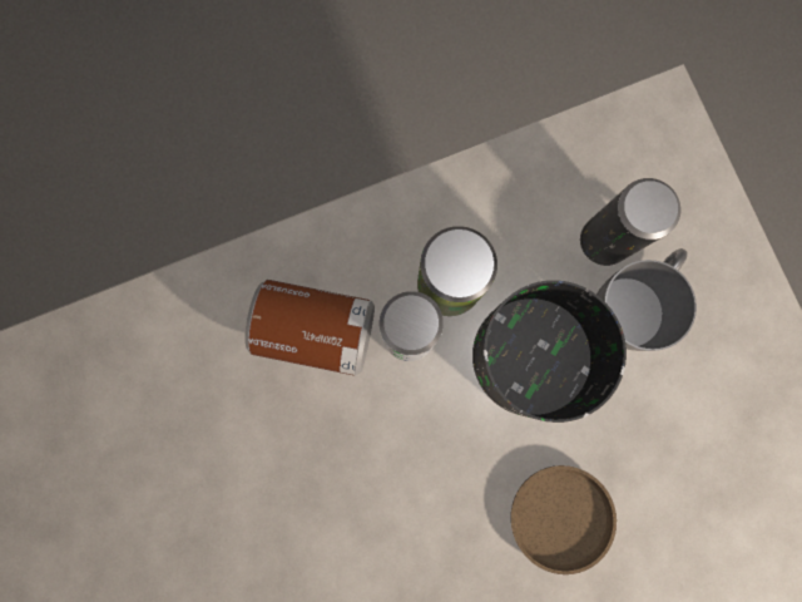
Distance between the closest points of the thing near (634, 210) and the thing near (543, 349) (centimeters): 5 cm
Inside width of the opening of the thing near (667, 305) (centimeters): 8 cm
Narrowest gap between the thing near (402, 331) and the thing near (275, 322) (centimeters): 1 cm
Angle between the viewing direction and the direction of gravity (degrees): 7 deg
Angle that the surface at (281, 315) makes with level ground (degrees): 5 deg
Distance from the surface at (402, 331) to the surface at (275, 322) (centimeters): 13 cm
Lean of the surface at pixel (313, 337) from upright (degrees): 72 deg
